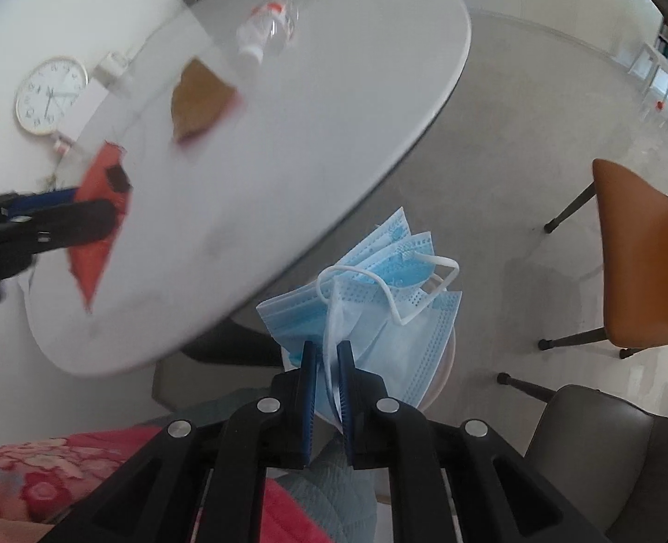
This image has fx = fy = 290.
Between pixel <544, 196> and pixel <126, 367>, the one that lies farther from the camera is pixel <544, 196>.
In the comparison between pixel <195, 432> and pixel <96, 393>, the closer to the camera is pixel <195, 432>.
From the lens, pixel <439, 224> is about 0.93m away.
Of pixel <258, 197> and pixel <197, 166>, the lower depth value goes to pixel <258, 197>.
The distance from pixel <197, 166> to pixel <96, 393> is 1.66m.
